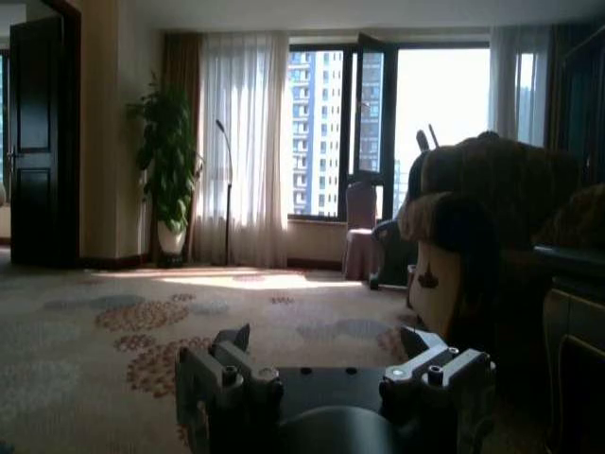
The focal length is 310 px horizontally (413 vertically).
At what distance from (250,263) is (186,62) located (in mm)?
2141

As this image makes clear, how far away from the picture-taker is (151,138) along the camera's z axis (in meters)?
3.312

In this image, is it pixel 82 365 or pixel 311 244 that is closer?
pixel 82 365

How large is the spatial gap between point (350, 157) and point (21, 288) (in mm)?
3466

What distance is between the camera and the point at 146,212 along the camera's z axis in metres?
3.822

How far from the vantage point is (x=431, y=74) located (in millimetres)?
3922

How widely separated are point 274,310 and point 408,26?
299.6 cm

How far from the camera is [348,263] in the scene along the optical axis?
340.6 centimetres

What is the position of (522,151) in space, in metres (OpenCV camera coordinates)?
(1.338, -0.371, 1.857)

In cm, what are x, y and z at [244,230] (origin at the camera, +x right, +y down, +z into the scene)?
(-78.2, -2.4, 404.7)

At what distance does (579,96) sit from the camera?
10.570 feet

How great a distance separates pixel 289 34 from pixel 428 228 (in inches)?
126.56

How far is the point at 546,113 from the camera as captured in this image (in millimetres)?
3451

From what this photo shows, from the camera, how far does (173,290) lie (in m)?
2.657

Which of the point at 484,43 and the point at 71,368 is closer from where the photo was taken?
the point at 71,368

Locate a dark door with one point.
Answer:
(39,142)

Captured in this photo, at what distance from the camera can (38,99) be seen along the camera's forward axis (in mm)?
3234
